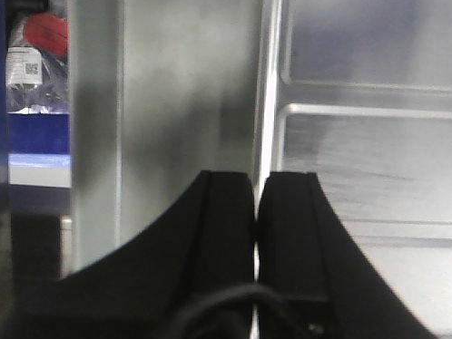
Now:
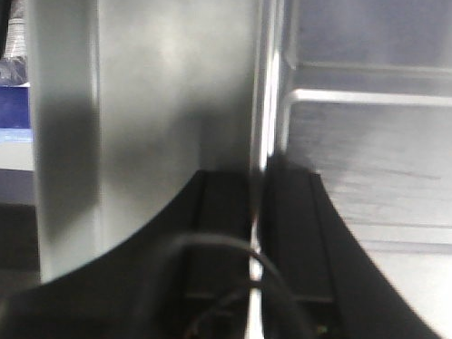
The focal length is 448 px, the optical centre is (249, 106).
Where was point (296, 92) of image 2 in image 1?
[290, 106]
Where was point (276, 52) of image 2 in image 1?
[274, 72]
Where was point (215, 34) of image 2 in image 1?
[222, 58]
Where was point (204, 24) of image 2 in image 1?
[212, 49]
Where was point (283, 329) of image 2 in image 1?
on the gripper
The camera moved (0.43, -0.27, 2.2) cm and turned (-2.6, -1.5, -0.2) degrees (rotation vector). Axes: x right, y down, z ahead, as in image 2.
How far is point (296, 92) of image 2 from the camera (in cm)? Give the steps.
Same point in image 1: (290, 106)
Lens distortion: small
Without the rotation = (290, 106) rotated by (2.6, 1.5, 0.2) degrees = (302, 86)
Parallax in x = 302 − 296 = 6 px, too small to triangulate
Depth ≈ 12.4 cm
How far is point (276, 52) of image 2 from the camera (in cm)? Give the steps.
Same point in image 1: (274, 72)
Lens distortion: small
Without the rotation = (274, 72) rotated by (2.6, 1.5, 0.2) degrees = (286, 51)
Parallax in x = 286 − 276 = 10 px
Pixels from centre = 286 − 249 = 37 px
Depth = (focal length × move right − pixels from centre × move ahead) / parallax = (448 × 0.43 − 37 × 2.2) / 10 = (192.64 − 81.4) / 10 = 111.24 / 10 = 11.1 cm
